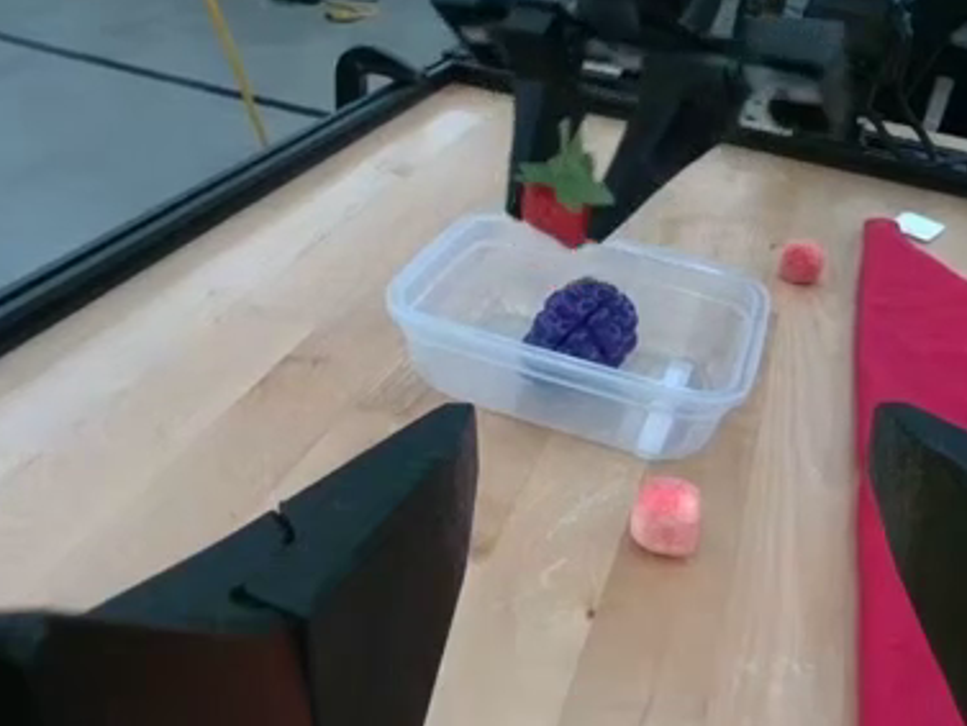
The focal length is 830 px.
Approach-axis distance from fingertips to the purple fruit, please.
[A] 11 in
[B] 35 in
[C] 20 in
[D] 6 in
A
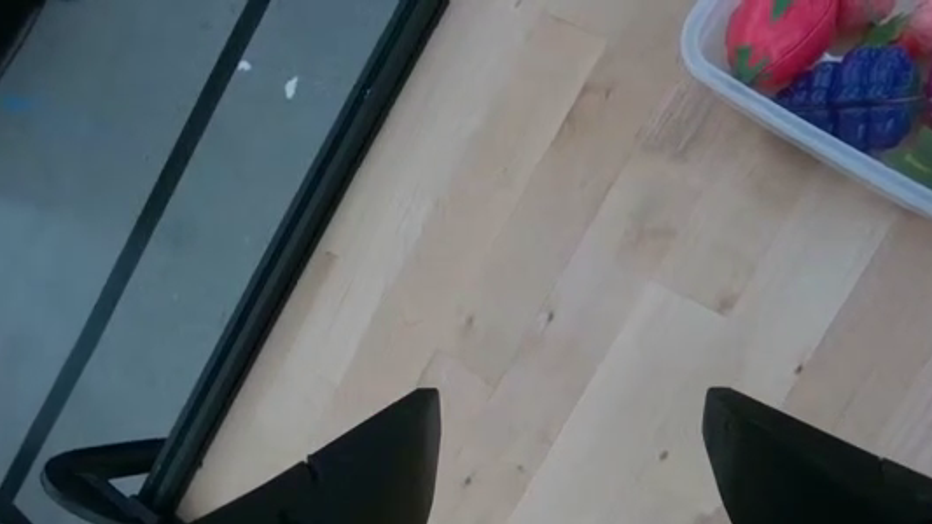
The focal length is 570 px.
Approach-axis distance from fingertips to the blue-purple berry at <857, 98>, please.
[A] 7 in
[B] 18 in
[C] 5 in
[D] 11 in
A
